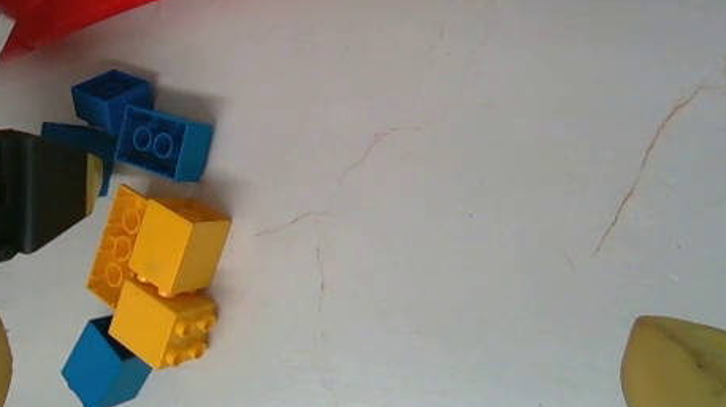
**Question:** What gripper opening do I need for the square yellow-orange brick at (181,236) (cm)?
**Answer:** Maybe 4.3 cm.

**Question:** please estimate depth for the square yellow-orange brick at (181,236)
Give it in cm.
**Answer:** 30.3 cm.

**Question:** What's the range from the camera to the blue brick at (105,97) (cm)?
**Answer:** Approximately 34.4 cm.

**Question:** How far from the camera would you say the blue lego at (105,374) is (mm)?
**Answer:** About 320 mm from the camera.

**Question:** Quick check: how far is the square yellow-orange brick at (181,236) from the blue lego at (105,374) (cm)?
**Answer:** Roughly 8.8 cm.

